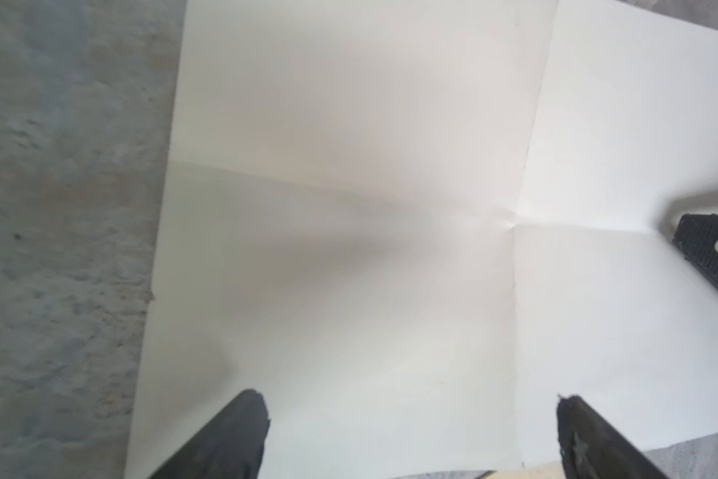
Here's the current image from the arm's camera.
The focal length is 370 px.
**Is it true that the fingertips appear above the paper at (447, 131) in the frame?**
No

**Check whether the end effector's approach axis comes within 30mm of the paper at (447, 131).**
No

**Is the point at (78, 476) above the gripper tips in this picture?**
No

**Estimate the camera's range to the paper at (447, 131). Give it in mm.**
144

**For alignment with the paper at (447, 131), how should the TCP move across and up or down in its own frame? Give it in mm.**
15 right / 45 up

